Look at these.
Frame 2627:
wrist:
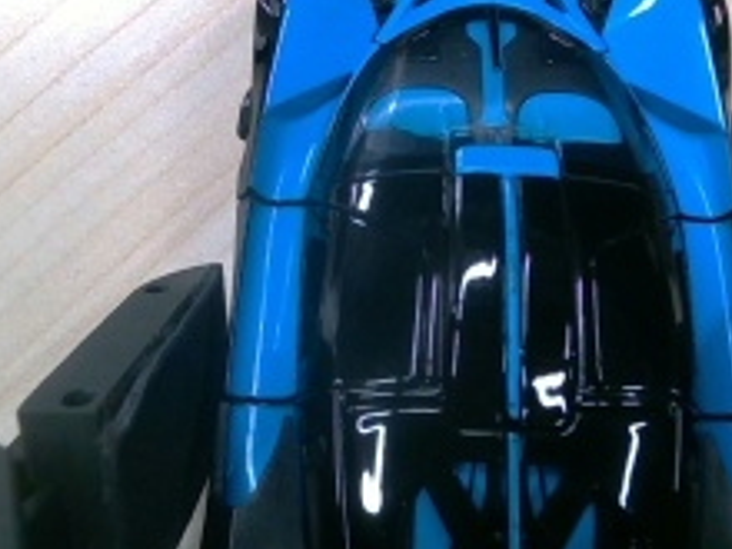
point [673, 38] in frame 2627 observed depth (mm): 99
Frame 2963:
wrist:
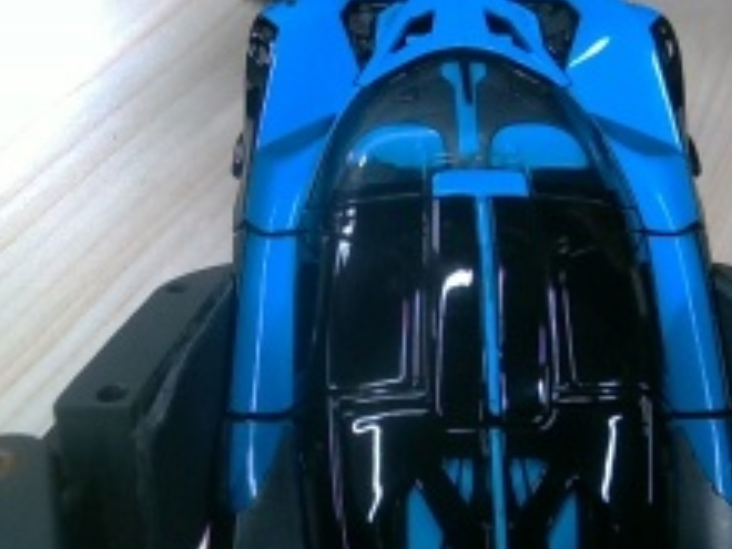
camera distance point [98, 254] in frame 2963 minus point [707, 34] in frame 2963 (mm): -29
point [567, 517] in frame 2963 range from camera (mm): 69
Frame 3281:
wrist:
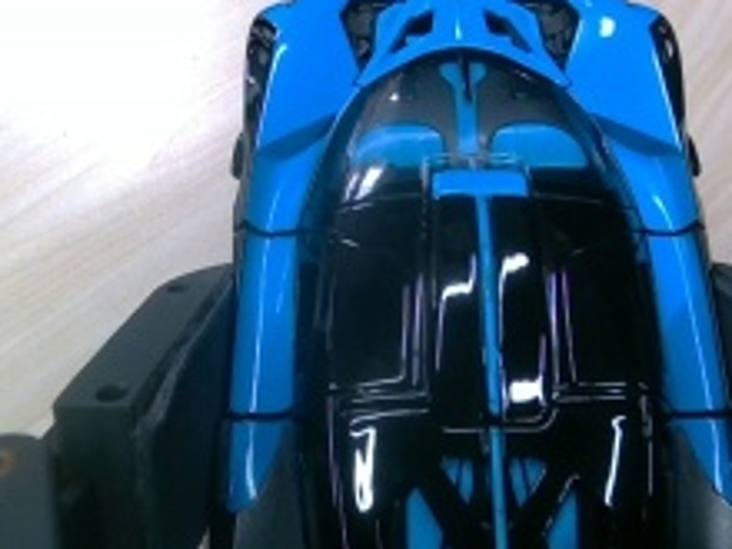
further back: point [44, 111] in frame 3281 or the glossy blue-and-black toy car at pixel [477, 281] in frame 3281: point [44, 111] in frame 3281
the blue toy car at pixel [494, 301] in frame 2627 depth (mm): 68
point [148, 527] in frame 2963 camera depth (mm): 64
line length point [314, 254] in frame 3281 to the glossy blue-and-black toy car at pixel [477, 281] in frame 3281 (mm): 20
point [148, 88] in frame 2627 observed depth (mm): 126
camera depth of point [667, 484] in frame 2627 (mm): 68
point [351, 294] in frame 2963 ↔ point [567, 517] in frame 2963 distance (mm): 32
